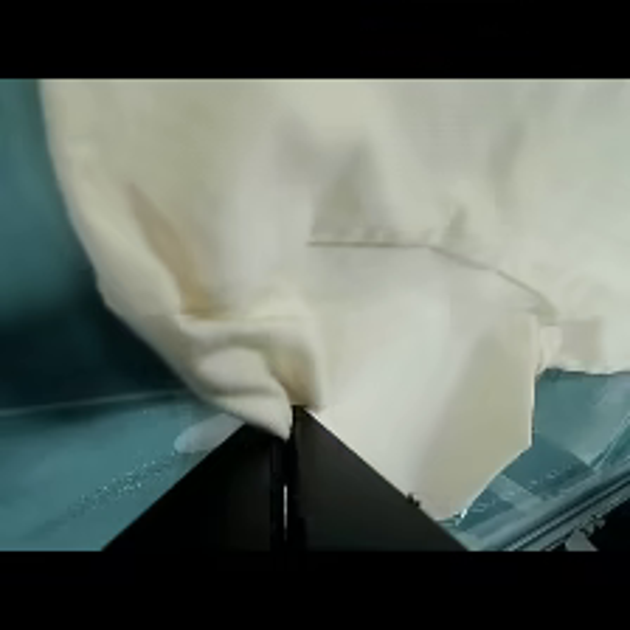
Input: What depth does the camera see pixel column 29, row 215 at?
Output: ~108 mm
